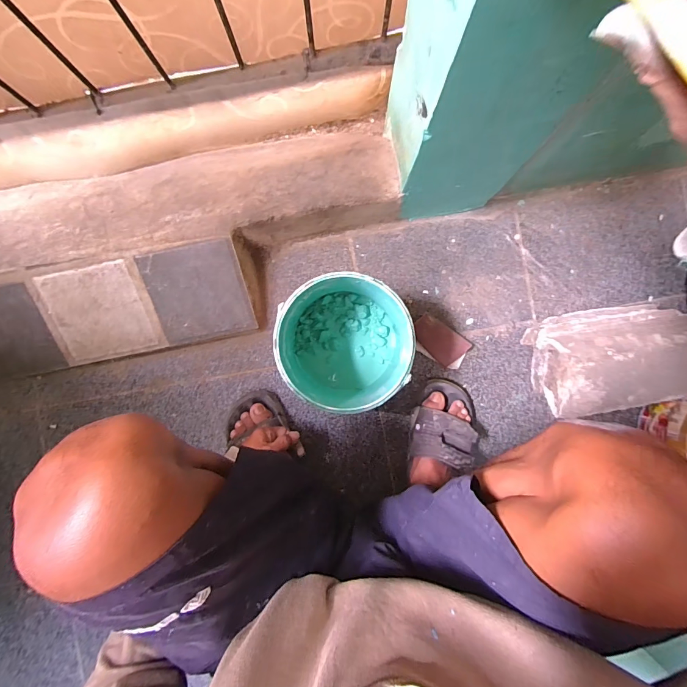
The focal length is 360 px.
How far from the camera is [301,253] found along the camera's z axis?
0.651m

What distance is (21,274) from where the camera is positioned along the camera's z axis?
0.573 meters

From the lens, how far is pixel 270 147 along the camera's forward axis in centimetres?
62.0

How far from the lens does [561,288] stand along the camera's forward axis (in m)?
0.652

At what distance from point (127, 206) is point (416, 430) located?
1.901 ft

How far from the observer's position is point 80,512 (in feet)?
0.664

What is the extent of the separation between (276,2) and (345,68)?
0.126 metres

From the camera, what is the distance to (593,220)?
643mm

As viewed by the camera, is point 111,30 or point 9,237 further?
point 9,237

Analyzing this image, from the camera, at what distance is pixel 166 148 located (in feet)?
1.955

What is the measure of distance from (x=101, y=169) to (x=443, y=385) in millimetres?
683

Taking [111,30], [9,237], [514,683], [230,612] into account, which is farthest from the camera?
[9,237]

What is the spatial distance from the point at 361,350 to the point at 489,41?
445mm

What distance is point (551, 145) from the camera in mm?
468

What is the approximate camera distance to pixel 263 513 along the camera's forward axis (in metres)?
0.324

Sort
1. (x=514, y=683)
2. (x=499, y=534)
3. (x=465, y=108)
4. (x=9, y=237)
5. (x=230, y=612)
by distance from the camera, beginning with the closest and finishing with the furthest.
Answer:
(x=514, y=683) < (x=499, y=534) < (x=230, y=612) < (x=465, y=108) < (x=9, y=237)

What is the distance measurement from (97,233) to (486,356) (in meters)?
0.679

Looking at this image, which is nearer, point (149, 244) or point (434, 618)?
point (434, 618)

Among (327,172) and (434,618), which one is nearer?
(434,618)

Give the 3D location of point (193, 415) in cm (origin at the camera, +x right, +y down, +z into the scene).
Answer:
(-27.5, 13.3, 65.9)

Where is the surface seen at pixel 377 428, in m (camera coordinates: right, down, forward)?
(0.063, 0.154, 0.655)

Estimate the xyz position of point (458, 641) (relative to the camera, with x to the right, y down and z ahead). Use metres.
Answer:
(0.083, 0.216, 0.260)

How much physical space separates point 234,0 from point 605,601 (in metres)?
0.669
